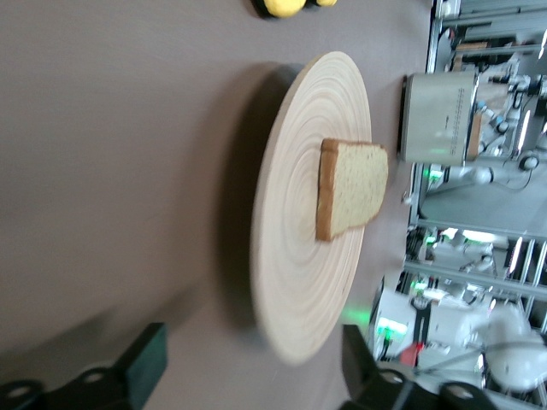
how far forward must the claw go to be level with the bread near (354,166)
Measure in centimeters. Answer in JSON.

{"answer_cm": 22.6}

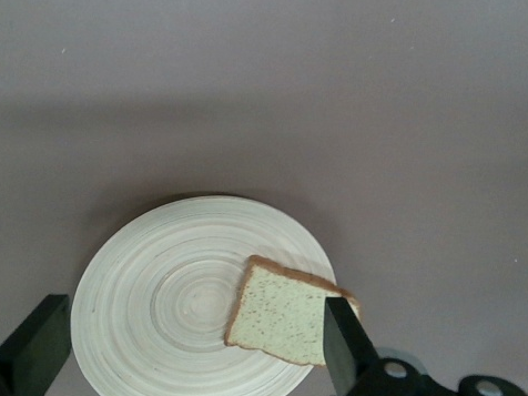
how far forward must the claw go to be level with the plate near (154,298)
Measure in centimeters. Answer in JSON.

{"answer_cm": 31.6}

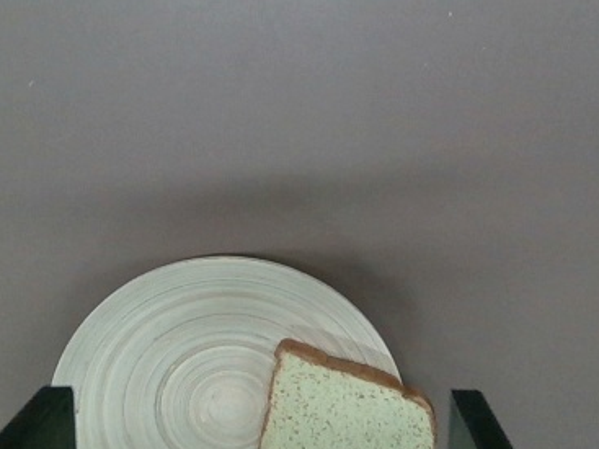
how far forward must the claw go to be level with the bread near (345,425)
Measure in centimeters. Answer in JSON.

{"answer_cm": 34.2}

